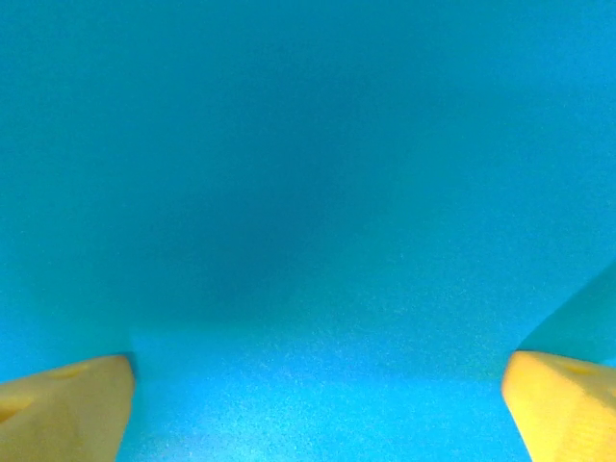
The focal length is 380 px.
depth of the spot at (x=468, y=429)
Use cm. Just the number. 9.9
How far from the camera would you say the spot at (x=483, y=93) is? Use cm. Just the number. 7.0
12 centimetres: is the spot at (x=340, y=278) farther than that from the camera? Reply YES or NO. NO.
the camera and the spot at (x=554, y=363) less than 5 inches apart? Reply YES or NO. YES.
